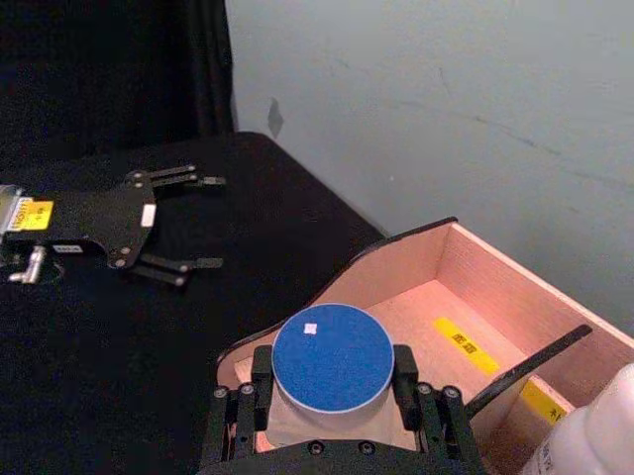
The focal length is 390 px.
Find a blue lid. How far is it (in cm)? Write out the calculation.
Position in the image: (332, 357)
Opposite edges: (271, 358), (393, 358)
Size in the image = 393 − 271 = 122 px
True size ≈ 4.6 cm
Distance = focal length × true size / size in the image = 390 × 4.6 / 122 = 14.7 cm
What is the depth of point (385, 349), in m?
0.149
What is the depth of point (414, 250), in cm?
27.9
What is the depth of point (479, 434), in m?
0.203
